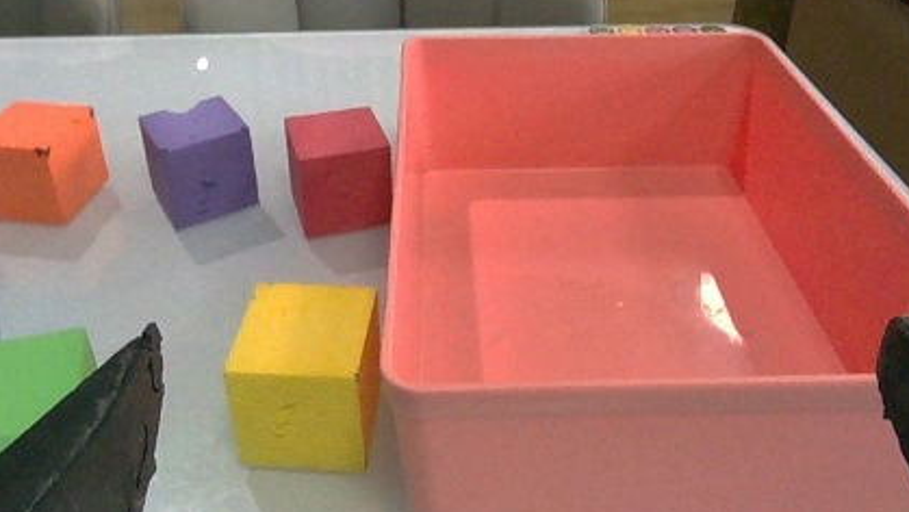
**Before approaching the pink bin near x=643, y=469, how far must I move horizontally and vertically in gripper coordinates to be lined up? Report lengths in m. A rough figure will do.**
0.08 m to the right / 0.20 m down

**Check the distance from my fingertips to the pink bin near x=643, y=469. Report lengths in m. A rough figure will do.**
0.26 m

